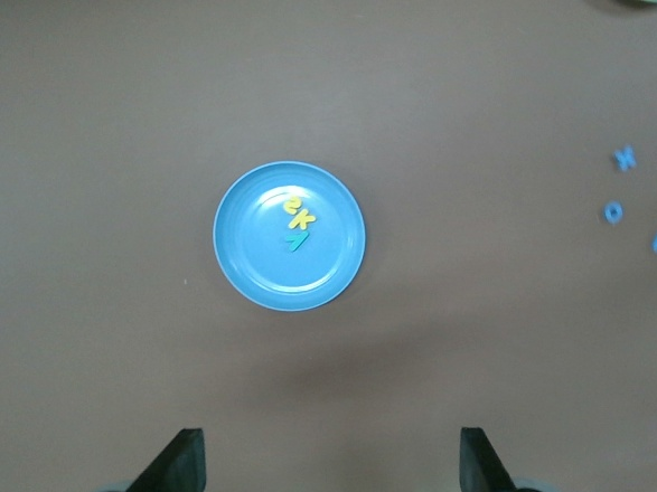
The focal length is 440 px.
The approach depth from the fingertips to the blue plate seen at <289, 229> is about 42.9 centimeters.
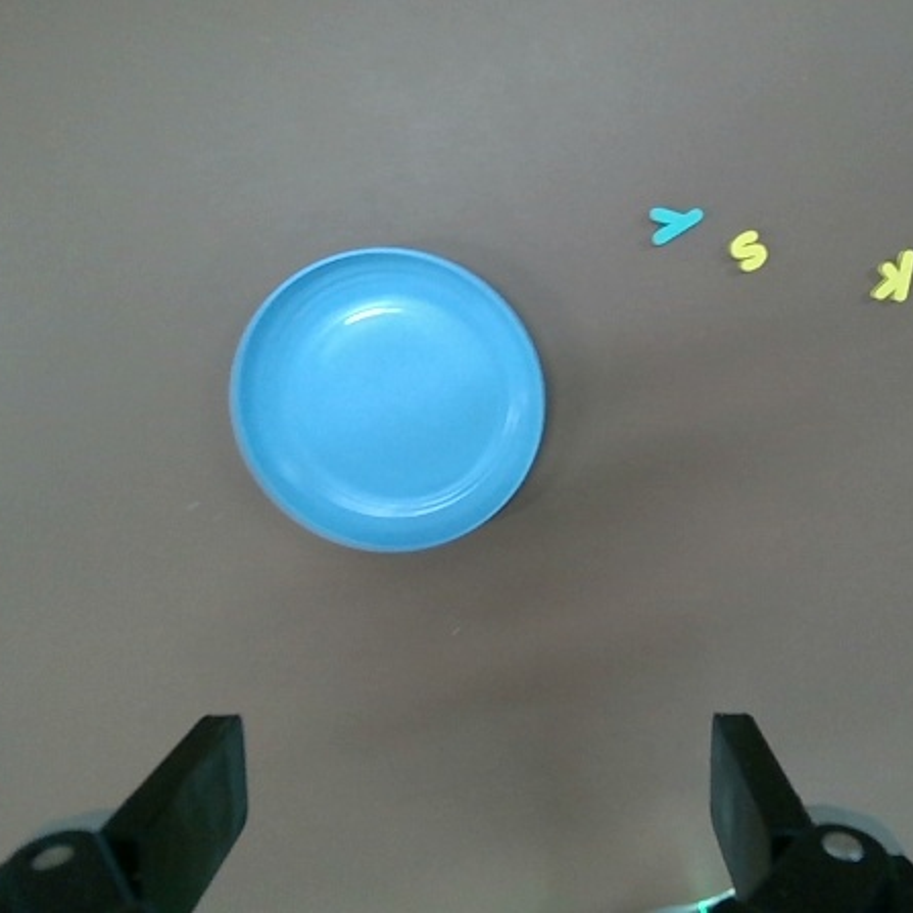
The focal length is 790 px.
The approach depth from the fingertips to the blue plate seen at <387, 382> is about 36.3 centimeters.
